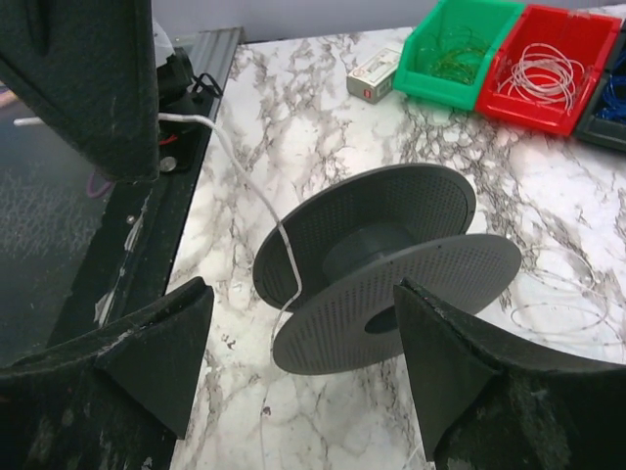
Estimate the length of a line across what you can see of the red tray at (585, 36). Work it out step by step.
Actual size ≈ 12.6 cm
Edges: (501, 44), (596, 85)
Size in pixels = √((596 - 501)² + (85 - 44)²) = 103 px
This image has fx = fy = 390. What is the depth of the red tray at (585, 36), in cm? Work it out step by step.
Depth = focal length × actual size / size in pixels = 390 × 12.6 / 103 = 47.7 cm
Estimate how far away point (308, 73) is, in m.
0.66
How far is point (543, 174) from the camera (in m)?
0.47
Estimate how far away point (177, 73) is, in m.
0.51
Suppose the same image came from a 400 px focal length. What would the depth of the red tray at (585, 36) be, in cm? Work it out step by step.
Depth = focal length × actual size / size in pixels = 400 × 12.6 / 103 = 48.9 cm
